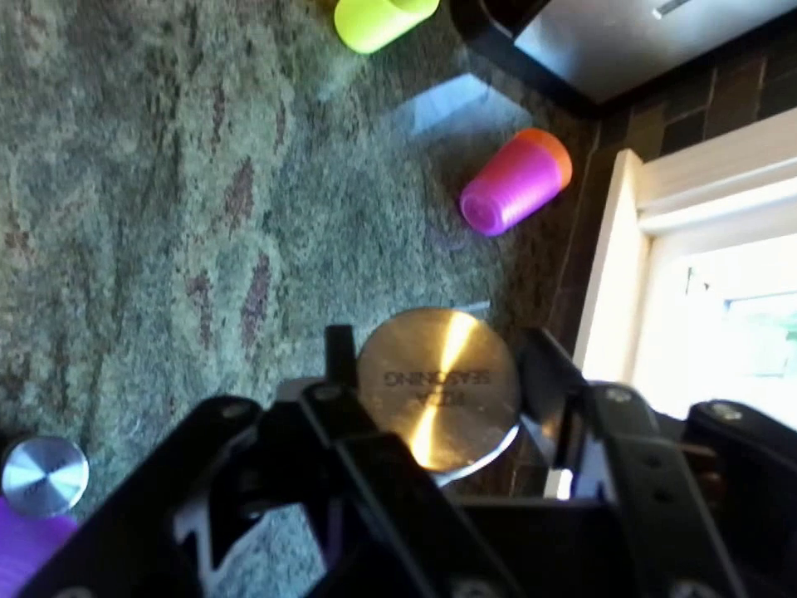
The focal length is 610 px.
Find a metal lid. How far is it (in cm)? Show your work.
Location: (436, 364)
Edge pixels: (381, 323), (505, 447)
Size in the image = √((505 - 381)² + (447 - 323)²) = 175 px
Actual size ≈ 4.3 cm
Distance = focal length × actual size / size in the image = 610 × 4.3 / 175 = 15.0 cm
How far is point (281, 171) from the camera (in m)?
0.545
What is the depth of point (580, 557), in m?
0.085
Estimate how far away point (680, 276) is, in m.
0.615
